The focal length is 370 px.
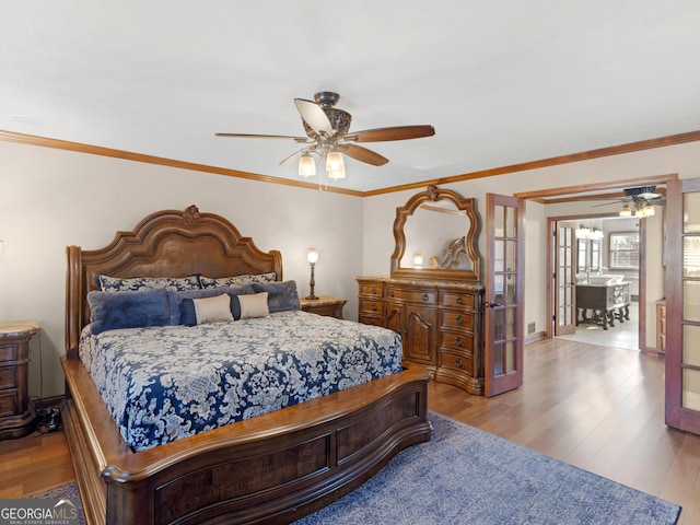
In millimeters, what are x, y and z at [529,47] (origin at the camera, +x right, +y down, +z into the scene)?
(887, -1059, 1826)

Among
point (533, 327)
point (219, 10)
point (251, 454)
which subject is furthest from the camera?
point (533, 327)

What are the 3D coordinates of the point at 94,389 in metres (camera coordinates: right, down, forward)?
(-1.73, 0.86, 2.51)

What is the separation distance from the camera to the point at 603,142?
128 inches

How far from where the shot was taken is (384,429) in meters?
2.56

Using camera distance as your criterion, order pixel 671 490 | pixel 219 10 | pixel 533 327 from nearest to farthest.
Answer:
pixel 219 10 < pixel 671 490 < pixel 533 327

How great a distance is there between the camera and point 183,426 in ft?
6.11

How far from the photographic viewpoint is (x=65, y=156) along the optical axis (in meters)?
3.44

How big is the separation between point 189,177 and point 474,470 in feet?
12.8

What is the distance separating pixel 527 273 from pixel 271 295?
430cm

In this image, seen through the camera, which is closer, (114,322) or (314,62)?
(314,62)

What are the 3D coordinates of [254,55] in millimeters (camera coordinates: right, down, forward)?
(-492, -1066, 1906)

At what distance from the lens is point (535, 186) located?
3961 millimetres

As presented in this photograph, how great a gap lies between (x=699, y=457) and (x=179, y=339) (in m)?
3.80

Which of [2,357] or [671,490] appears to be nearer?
[671,490]

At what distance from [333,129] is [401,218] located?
300cm

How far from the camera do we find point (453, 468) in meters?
2.50

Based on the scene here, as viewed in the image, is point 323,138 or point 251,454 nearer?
point 251,454

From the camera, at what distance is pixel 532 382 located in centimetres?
426

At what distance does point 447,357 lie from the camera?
13.9 ft

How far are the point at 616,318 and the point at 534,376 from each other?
536 centimetres

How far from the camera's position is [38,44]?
1835 millimetres

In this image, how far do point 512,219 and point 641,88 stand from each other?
6.40 ft
